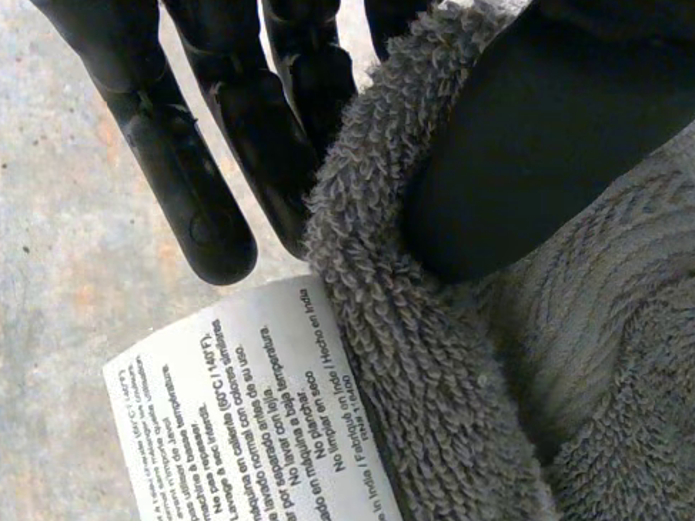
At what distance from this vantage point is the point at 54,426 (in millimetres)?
597

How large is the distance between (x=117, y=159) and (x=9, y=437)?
31.3 centimetres

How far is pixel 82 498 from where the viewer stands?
0.59 meters

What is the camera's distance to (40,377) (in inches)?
23.69

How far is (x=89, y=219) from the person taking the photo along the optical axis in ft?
2.07

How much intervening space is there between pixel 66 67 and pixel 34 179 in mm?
131

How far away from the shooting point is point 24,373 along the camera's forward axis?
600 mm

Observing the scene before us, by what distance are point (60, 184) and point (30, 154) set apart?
0.147 ft

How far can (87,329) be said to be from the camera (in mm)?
616

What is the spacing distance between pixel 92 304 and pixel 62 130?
7.73 inches

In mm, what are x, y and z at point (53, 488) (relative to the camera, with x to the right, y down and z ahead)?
(-301, 235, 589)

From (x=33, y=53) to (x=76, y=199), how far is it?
171mm

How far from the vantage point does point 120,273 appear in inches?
24.77

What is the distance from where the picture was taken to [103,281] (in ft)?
2.05

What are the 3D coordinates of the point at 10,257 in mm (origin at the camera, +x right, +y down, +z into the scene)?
(-356, -3, 613)

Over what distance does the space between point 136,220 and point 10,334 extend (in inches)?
6.79

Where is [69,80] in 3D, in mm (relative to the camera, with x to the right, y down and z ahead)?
(-310, -201, 645)

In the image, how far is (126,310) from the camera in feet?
2.05
